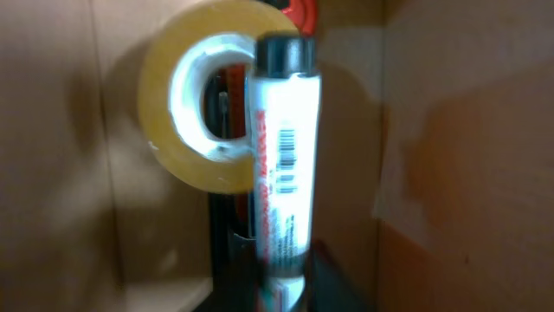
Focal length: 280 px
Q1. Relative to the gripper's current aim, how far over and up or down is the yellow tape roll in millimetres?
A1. left 10 mm / up 73 mm

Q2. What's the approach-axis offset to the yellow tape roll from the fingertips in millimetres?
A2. 31 mm

